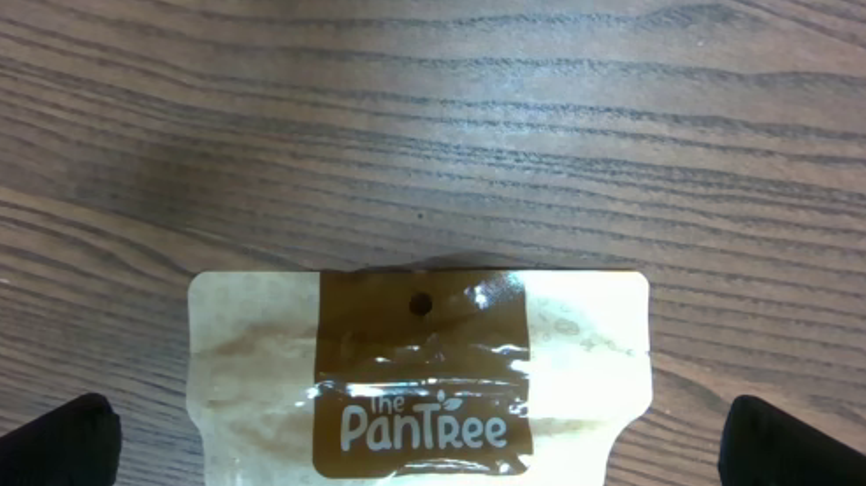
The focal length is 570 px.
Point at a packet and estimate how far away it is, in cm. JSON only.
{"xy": [417, 400], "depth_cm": 18.7}
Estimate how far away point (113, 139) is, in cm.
18.0
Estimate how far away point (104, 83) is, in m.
0.177
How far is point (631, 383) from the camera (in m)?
0.206
